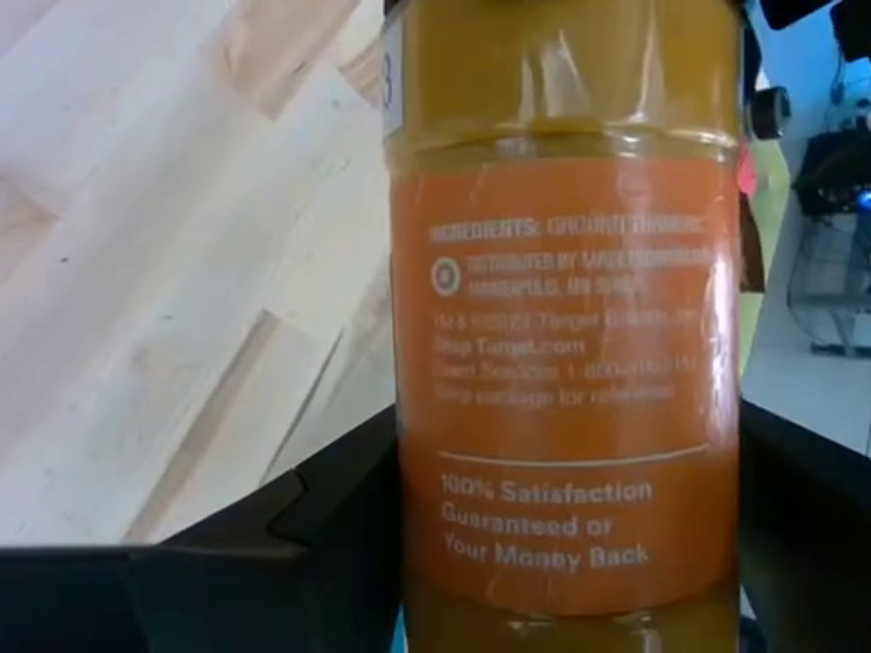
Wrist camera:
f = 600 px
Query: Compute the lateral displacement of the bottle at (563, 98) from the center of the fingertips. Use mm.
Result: left 6
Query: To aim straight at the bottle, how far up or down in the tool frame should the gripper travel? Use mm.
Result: up 56
